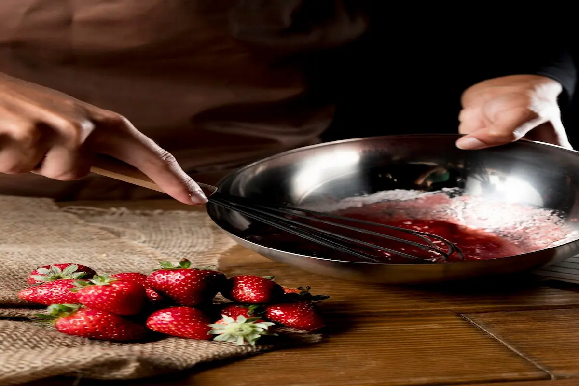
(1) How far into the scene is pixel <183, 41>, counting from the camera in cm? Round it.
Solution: 89
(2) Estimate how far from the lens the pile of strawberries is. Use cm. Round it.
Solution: 62
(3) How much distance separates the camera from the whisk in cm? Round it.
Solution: 71
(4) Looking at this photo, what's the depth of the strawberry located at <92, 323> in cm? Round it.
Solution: 59
